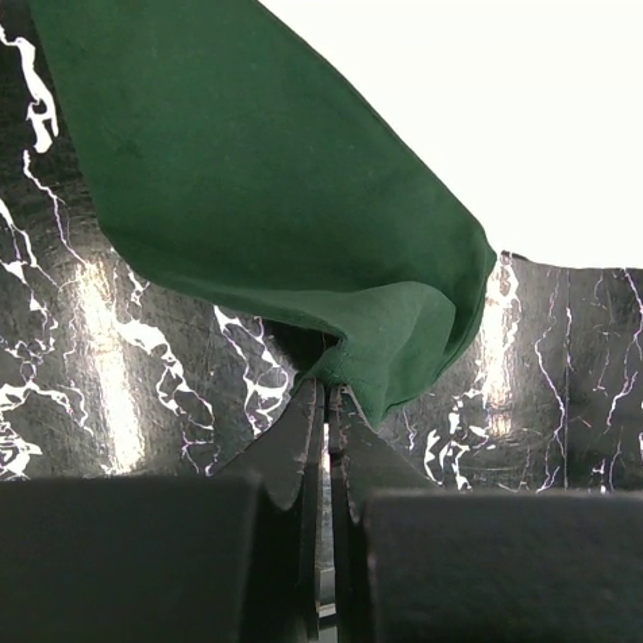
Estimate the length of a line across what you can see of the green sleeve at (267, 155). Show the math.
True size: about 15.1 cm
Edges: (145, 278), (345, 78)
Size in pixels = sqrt((345 - 145)^2 + (278 - 78)^2) = 283 px
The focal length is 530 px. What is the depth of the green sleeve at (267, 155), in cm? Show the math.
Depth = focal length * true size / size in pixels = 530 * 15.1 / 283 = 28.3 cm
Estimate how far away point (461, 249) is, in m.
0.312
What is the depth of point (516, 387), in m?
0.353
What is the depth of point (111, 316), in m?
0.284
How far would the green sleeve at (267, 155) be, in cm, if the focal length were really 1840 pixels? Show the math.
Depth = focal length * true size / size in pixels = 1840 * 15.1 / 283 = 98.2 cm
